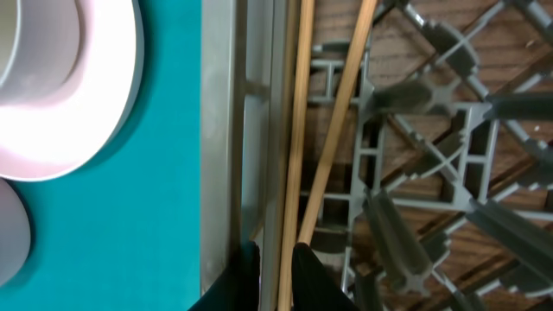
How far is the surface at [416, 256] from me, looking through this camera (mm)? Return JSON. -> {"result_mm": 88}
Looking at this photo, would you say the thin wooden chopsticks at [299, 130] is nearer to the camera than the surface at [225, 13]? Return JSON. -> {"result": false}
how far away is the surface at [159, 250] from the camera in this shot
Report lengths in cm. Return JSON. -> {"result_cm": 20}
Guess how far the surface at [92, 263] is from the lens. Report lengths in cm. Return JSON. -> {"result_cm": 22}
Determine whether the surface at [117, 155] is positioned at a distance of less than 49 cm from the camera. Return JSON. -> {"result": true}
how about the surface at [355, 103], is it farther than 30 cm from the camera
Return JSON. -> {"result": false}
